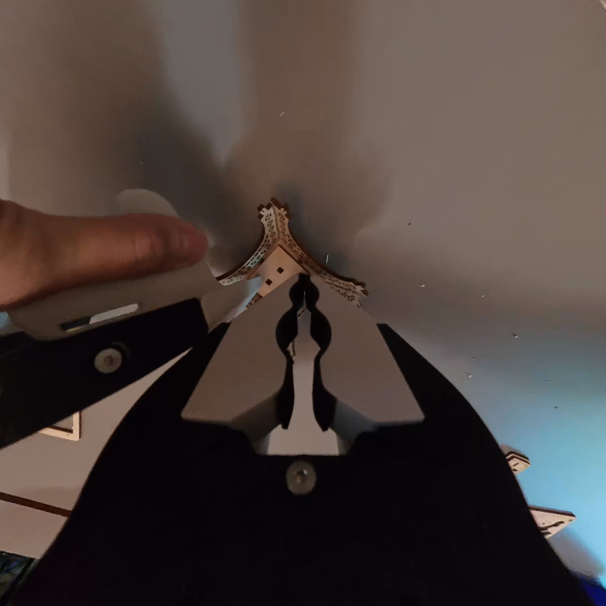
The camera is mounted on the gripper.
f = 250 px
the grey table at pixel column 459, row 163 camera depth = 0.134 m
point column 38, row 177 depth (from camera) = 0.140 m
point column 548, row 104 z distance from camera = 0.122 m
far object point column 545, row 512 vs point column 114, row 86 = point column 545, row 512
